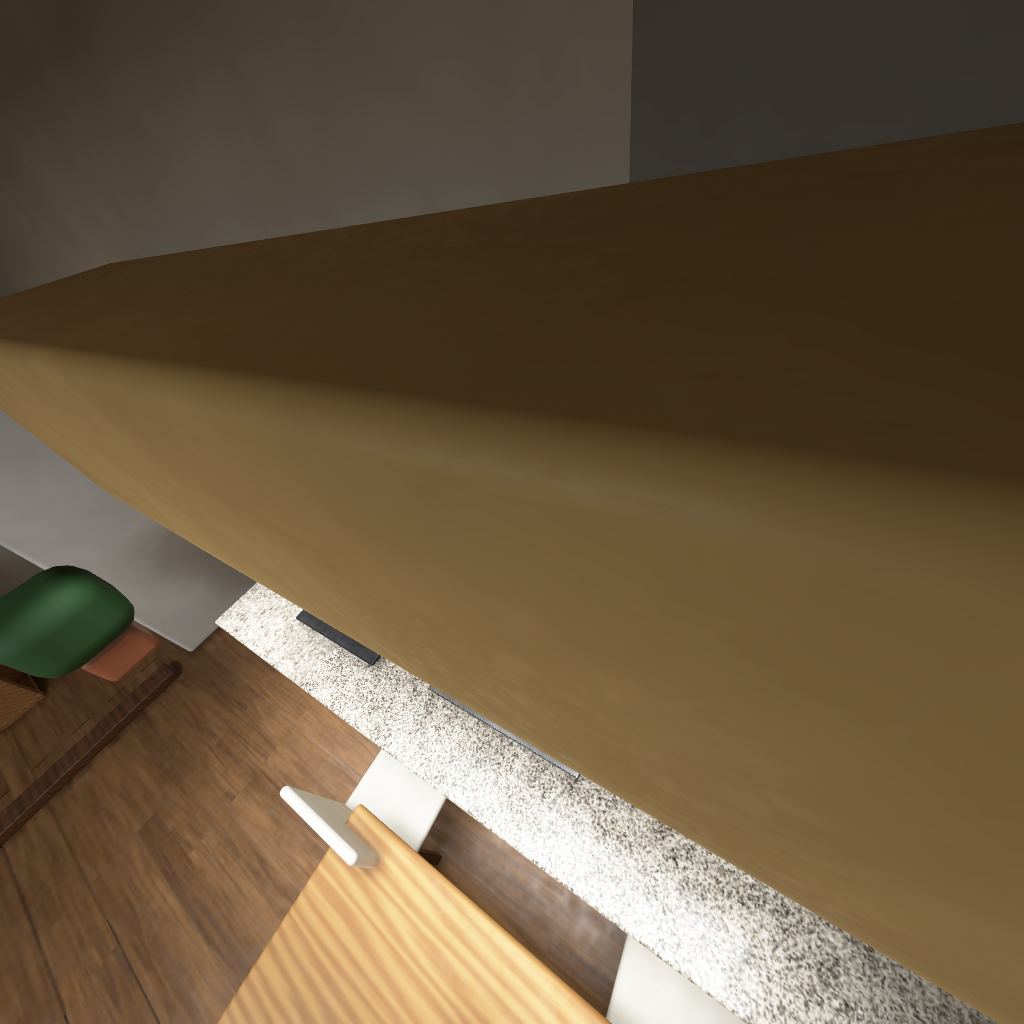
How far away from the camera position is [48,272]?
2.06 meters

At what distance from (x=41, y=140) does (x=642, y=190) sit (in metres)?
2.09

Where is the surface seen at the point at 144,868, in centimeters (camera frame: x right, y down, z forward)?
(-212.9, 206.6, 223.9)

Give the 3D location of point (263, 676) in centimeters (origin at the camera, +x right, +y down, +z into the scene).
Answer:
(-190.9, 126.3, 296.8)

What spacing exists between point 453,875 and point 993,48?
2915 mm

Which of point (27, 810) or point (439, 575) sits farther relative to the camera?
point (27, 810)

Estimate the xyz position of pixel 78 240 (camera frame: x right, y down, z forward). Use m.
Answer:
(-1.852, -1.160, 1.650)

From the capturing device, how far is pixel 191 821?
2363 mm

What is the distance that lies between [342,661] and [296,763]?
123.3 cm

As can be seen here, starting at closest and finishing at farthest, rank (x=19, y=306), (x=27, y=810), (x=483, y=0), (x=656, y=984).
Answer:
(x=483, y=0), (x=19, y=306), (x=656, y=984), (x=27, y=810)

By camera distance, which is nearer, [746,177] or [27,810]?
[746,177]

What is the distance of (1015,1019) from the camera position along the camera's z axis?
0.37 metres

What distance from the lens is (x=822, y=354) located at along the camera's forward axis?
16.7 cm

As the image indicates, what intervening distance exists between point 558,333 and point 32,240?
10.249 feet

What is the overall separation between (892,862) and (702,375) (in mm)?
353

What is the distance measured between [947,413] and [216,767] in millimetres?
3648

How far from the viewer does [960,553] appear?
108 millimetres

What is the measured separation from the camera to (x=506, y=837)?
4.222ft

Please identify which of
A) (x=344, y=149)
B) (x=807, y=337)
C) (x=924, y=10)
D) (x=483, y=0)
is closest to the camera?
(x=807, y=337)

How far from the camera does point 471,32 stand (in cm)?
58.5

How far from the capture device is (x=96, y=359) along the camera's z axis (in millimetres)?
428

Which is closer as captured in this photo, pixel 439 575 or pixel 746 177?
pixel 439 575

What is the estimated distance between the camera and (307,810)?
57.18 inches
